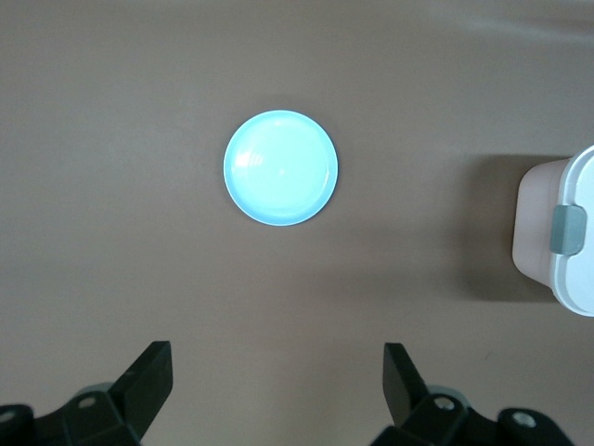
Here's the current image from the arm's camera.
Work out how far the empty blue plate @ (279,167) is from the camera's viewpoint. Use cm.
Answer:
~59.4 cm
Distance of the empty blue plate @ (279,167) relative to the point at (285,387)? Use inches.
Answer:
~15.4 in
